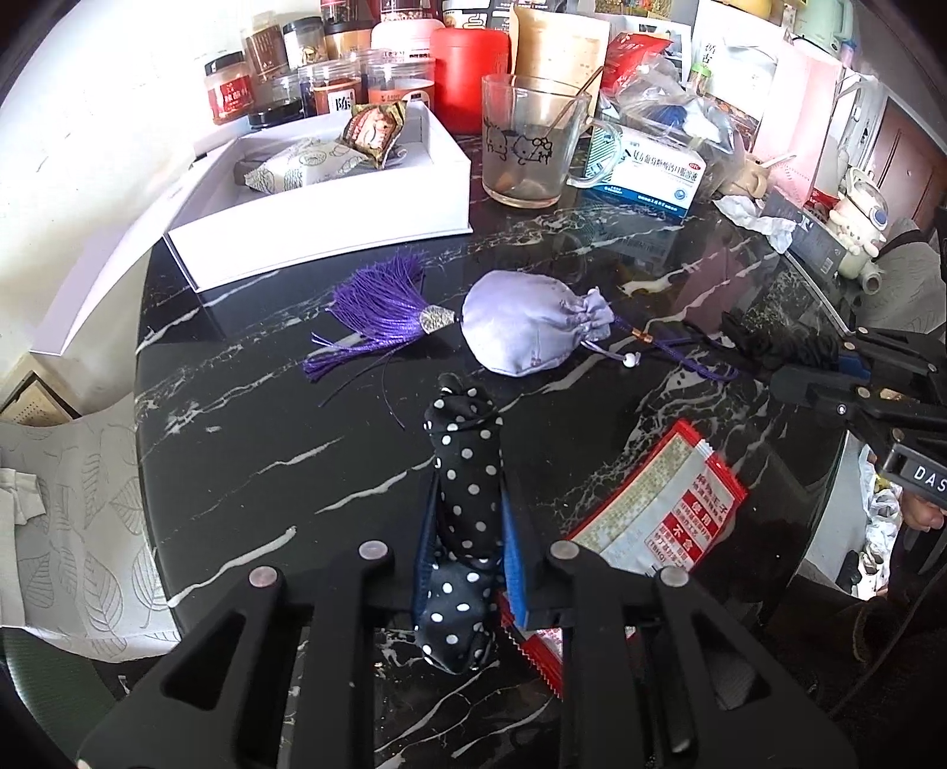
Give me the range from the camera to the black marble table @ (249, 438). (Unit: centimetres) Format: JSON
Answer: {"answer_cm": 16.2}
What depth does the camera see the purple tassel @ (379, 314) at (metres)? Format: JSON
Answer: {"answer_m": 0.206}
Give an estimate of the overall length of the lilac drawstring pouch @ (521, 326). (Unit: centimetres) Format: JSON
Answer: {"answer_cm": 7.9}
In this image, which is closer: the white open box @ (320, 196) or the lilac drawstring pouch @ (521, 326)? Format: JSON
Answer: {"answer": "lilac drawstring pouch"}
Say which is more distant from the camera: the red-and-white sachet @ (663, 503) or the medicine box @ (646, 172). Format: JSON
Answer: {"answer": "medicine box"}
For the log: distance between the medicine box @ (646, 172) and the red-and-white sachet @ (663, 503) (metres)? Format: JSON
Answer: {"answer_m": 0.317}
